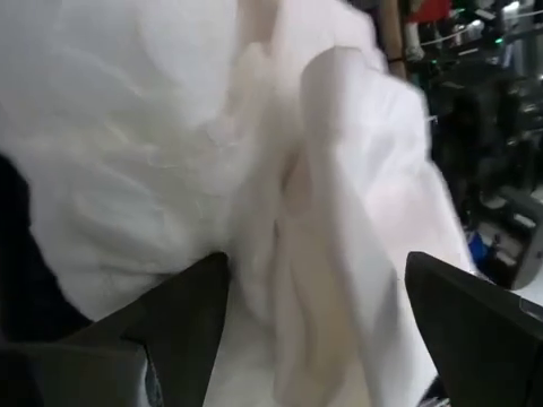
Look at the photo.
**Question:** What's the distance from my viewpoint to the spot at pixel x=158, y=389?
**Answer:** about 6.3 centimeters

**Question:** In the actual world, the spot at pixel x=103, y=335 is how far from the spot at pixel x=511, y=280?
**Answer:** about 22.9 centimeters

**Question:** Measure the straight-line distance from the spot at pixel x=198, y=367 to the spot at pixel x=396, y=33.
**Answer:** about 185.5 centimeters

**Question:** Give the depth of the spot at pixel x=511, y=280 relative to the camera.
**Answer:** about 21.2 centimeters

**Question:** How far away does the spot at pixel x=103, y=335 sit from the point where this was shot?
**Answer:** about 6.1 centimeters

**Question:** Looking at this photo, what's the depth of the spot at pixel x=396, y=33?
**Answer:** about 164.5 centimeters

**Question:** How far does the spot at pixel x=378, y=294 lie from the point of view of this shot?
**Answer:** about 10.4 centimeters

